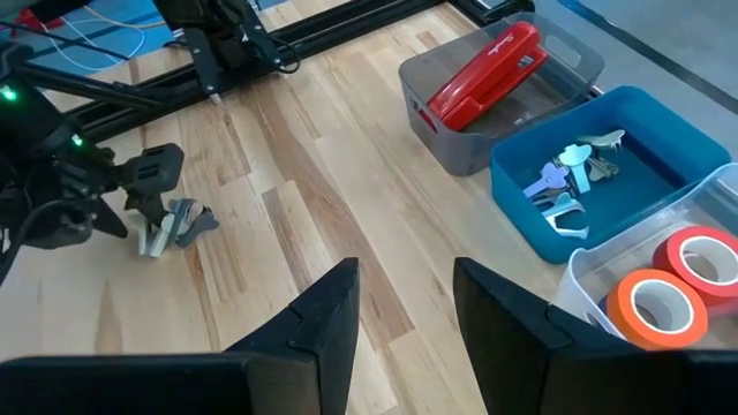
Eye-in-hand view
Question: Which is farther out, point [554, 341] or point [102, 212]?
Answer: point [102, 212]

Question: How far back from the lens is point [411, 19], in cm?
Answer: 61.9

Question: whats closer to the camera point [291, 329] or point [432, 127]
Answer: point [291, 329]

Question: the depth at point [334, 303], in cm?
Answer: 7.5

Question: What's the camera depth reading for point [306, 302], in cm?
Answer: 7.6

